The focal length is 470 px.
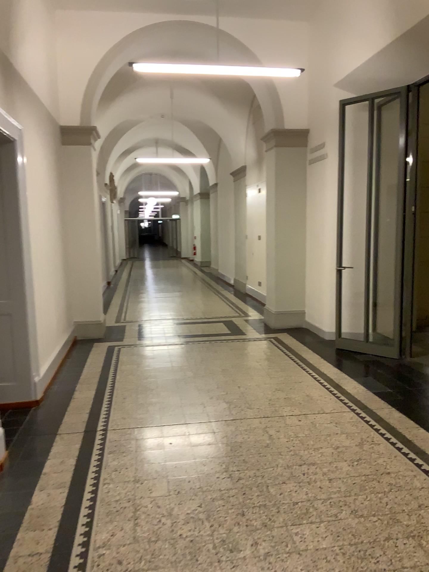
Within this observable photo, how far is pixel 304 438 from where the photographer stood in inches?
138

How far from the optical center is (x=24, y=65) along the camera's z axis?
4.36 meters

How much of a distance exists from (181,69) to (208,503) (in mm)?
3442

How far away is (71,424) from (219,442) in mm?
1218

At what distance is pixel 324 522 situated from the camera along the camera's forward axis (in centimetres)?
252

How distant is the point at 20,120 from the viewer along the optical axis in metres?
4.02

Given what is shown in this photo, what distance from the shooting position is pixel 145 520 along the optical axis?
2.56 m

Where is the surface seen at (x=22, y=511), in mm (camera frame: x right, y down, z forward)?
(-1066, 1293, 2633)

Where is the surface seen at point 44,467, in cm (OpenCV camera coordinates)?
(-111, 123, 311)

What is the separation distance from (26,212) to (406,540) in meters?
3.77

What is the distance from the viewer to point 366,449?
3.31 meters

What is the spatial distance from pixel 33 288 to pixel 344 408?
325cm

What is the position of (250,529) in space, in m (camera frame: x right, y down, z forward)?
(0.19, 1.31, 2.48)

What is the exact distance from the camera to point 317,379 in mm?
4816

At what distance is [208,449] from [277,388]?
4.59 ft

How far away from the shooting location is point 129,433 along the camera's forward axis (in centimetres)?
364

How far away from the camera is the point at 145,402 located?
14.1 ft
